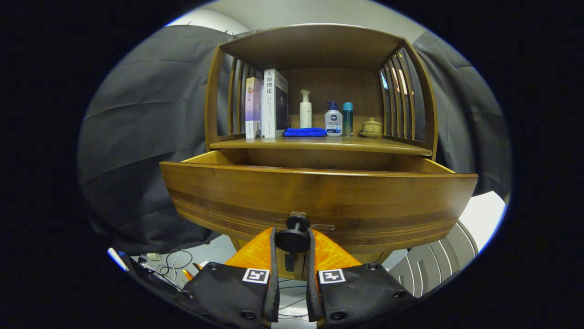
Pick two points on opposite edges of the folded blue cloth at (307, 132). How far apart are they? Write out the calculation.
True size ≈ 13.6 cm
Edges: (284, 132), (326, 132)
Size in pixels = 326 - 284 = 42 px
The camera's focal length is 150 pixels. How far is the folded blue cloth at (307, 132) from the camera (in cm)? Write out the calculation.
Distance = focal length * true size / size in pixels = 150 * 13.6 / 42 = 48.6 cm
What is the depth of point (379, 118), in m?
0.520
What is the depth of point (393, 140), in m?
0.411
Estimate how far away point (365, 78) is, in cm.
47.5
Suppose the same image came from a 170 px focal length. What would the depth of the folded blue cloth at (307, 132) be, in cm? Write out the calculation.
Distance = focal length * true size / size in pixels = 170 * 13.6 / 42 = 55.0 cm
